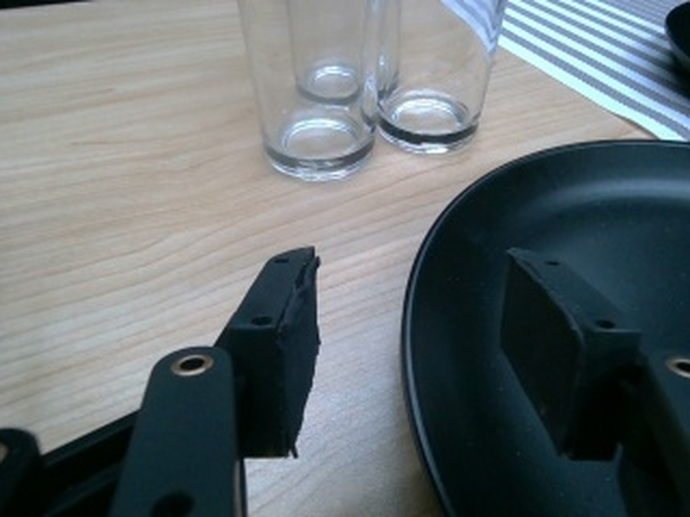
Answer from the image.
how much further is the black plate at (665, 248) than the surface at (518, 341) from the cam
A rough figure will do.
Answer: 0.08 meters
how much further is the surface at (117, 360) than the surface at (294, 306) from the cam
A rough figure will do.
Answer: 0.08 meters
how much further is the surface at (546, 113) than the surface at (255, 255) from the cam
A rough figure will do.
Answer: 0.08 meters
how much further is the surface at (665, 74) than the surface at (266, 89) from the cam
A rough figure will do.
Answer: 0.11 meters
How far is the surface at (546, 113) away from the black plate at (665, 248)? A rough figure will do.
Answer: 0.13 meters
what's the real distance the surface at (266, 89) to the surface at (518, 341)
A rough figure will do.
Answer: 0.16 meters
